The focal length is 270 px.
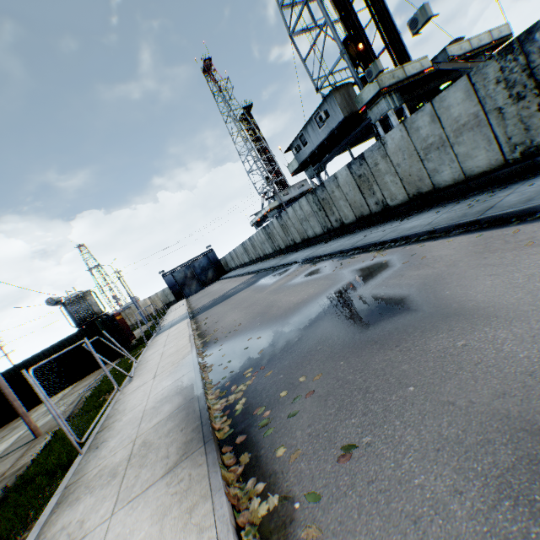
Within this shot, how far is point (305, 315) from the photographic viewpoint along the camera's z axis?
7.39m

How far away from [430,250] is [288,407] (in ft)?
18.1

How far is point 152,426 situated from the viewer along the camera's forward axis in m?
5.35

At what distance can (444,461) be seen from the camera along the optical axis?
2221mm

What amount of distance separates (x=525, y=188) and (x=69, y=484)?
11961 mm

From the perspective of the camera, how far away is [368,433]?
9.37 ft

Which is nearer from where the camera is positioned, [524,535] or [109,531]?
[524,535]

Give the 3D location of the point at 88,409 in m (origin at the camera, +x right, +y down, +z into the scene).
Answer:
(-6.58, 5.05, 9.77)

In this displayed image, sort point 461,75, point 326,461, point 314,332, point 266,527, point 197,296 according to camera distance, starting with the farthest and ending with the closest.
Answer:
1. point 197,296
2. point 461,75
3. point 314,332
4. point 326,461
5. point 266,527

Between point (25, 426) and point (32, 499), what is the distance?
35.3 ft

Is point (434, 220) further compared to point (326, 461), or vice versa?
point (434, 220)

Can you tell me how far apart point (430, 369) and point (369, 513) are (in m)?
1.73

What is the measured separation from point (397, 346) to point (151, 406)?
5728 millimetres

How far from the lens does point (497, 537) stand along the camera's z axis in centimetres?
167

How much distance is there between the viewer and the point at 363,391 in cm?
347

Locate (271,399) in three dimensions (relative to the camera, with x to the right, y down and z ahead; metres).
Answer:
(0.02, 2.12, 4.41)

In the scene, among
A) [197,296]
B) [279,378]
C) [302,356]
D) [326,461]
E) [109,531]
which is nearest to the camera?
[326,461]

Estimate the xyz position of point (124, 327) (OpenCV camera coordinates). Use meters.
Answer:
(-13.26, 5.26, 24.59)

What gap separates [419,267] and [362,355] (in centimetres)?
320

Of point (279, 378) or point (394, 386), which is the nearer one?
point (394, 386)

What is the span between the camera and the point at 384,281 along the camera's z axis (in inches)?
261

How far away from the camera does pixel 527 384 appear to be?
2.45 m

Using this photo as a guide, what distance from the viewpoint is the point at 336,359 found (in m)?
4.52
